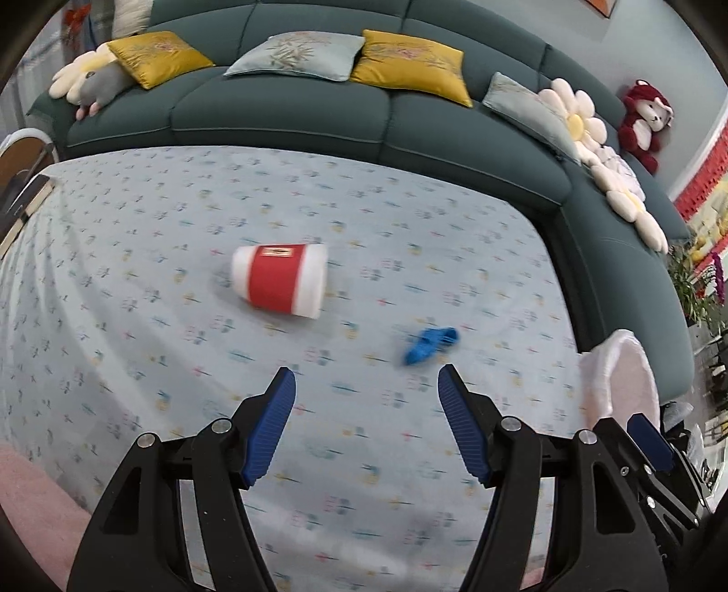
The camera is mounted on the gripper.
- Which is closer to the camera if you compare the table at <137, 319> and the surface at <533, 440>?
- The surface at <533, 440>
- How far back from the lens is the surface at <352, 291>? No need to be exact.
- Roughly 296 millimeters
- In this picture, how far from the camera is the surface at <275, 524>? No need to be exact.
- Roughly 164 millimeters
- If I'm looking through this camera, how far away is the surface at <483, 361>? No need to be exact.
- Roughly 282 millimeters
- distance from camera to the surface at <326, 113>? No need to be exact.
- Roughly 674 millimeters
